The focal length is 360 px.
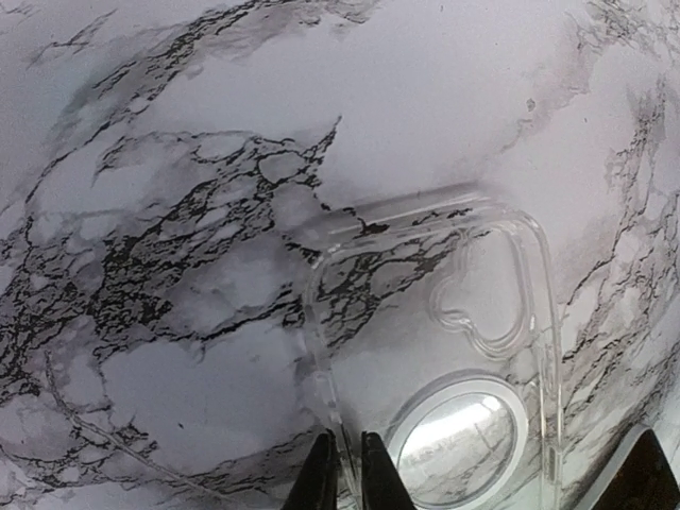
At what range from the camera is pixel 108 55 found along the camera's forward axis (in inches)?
3.31

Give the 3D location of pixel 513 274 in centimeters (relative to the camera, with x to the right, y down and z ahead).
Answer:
(5.6, 0.4, 11.1)

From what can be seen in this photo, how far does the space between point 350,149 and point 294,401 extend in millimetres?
73

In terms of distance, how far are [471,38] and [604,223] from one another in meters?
0.09

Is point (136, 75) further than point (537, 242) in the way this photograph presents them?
No

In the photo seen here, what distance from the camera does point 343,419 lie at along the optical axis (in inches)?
3.84

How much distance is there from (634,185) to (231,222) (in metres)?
0.17

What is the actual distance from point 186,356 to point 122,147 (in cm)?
6.2

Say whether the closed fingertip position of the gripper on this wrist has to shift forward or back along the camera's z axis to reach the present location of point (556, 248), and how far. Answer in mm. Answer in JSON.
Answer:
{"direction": "forward", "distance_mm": 23}

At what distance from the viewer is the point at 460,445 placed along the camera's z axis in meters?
0.11

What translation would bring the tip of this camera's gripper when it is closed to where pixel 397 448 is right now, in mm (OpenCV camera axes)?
(15, 5, 8)

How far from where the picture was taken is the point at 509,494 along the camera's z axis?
11.0 cm

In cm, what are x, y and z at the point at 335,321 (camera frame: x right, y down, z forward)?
(-0.3, 1.6, 9.8)

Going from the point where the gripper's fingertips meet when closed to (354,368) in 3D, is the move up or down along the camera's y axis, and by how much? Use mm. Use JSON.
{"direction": "up", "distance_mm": 23}

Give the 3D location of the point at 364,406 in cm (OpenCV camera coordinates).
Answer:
(0.5, 4.2, 9.9)

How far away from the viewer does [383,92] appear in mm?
103

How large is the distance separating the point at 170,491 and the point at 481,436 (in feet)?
0.34

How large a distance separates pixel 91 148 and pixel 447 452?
147 millimetres

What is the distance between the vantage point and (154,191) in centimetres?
8.8

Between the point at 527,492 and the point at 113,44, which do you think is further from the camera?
the point at 527,492

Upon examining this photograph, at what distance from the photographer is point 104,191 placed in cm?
8.4

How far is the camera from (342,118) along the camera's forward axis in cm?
10.0

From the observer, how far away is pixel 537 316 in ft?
0.37

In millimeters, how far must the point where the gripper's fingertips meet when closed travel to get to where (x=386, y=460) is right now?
20
